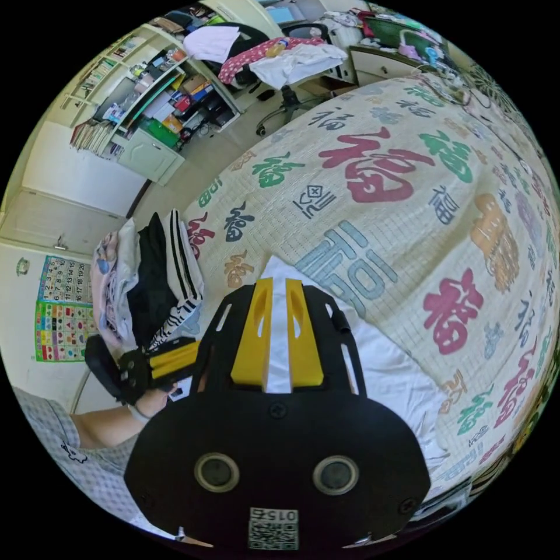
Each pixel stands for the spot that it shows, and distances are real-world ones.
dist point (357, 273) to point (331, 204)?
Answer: Looks like 138 mm.
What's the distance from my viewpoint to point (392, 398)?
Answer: 201 mm.
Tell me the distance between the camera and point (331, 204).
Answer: Its depth is about 277 mm.
